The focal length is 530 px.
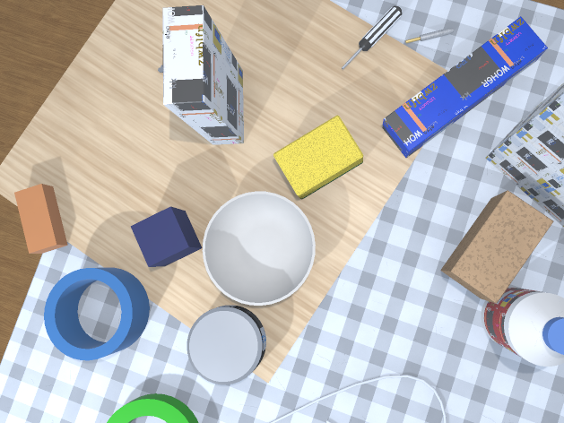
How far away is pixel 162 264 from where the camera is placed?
622 mm

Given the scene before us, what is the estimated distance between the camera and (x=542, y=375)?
0.568 metres

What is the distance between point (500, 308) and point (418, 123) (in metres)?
0.216

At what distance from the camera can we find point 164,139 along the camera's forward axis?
657 millimetres

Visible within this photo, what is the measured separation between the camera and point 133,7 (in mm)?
680

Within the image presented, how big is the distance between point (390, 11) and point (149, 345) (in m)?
0.489

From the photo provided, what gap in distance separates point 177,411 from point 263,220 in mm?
234

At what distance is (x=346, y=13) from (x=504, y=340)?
1.369 feet

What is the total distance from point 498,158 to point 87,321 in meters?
0.516

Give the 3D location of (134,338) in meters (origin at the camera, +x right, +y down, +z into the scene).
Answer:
(-0.169, 0.147, 0.624)

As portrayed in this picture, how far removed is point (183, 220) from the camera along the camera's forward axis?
0.617 meters

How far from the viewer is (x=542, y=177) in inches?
20.26

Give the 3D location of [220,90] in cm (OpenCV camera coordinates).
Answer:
(-6.2, -12.3, 53.6)

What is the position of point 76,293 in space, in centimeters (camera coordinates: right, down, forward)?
(-24.0, 9.6, 63.8)

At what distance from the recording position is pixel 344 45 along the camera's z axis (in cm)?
63.6

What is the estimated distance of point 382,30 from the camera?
61.7 centimetres

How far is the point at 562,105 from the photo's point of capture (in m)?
0.379
